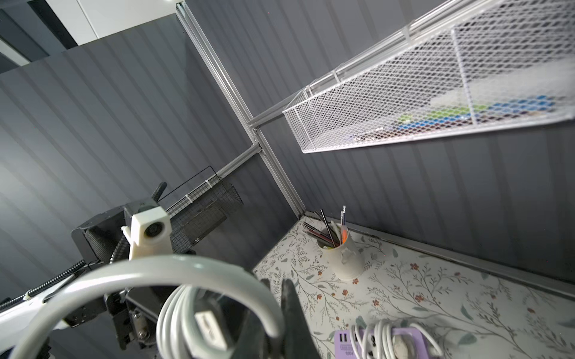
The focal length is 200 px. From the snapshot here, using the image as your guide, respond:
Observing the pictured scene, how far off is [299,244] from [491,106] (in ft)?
2.24

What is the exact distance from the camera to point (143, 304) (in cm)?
20.2

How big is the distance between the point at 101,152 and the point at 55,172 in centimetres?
12.2

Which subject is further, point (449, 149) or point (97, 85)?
point (97, 85)

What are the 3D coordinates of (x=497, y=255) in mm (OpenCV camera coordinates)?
(445, 150, 408)

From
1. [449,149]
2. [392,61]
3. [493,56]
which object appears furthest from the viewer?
[449,149]

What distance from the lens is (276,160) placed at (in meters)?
0.92

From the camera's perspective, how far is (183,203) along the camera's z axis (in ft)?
2.47

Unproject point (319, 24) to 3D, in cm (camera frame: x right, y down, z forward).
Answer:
(8.3, -28.7, 40.8)

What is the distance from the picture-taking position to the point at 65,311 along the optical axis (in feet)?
0.20

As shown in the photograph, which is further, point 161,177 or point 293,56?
point 161,177

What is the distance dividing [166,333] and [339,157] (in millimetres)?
551

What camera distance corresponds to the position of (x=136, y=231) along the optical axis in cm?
20.9

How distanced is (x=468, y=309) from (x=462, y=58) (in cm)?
42.3

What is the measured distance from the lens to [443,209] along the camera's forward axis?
0.44 m

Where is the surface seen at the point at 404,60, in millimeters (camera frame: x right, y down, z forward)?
(176, -151, 281)

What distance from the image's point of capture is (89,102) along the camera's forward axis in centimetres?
63.4

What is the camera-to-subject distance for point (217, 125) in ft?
2.70

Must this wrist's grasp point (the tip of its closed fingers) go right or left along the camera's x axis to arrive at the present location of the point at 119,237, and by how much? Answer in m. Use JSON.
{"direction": "left", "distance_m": 0.215}

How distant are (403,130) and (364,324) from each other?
405 millimetres

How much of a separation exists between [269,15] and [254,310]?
1.938 feet

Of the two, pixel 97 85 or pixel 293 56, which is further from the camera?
pixel 97 85

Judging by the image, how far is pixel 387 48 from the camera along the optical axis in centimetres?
32.7

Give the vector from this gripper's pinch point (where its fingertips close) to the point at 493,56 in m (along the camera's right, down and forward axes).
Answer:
(0.185, -0.147, 0.079)

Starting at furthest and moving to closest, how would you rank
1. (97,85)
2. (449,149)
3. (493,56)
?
(97,85)
(449,149)
(493,56)

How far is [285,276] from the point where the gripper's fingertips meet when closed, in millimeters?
661

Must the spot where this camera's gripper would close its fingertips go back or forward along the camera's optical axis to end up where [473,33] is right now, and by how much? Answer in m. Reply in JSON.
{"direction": "forward", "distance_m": 0.078}
